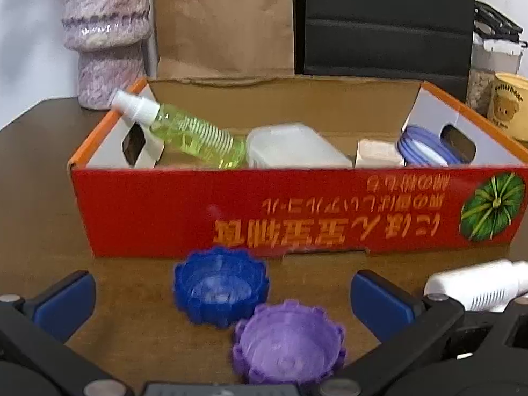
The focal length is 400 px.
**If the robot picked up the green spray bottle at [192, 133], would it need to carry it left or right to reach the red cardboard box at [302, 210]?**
right

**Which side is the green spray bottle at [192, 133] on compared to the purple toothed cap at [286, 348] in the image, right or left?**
left

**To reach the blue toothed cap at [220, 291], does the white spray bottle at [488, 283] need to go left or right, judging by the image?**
left

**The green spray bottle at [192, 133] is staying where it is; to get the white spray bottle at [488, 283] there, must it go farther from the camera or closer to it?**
farther

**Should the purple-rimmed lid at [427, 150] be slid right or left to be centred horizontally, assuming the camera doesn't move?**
left

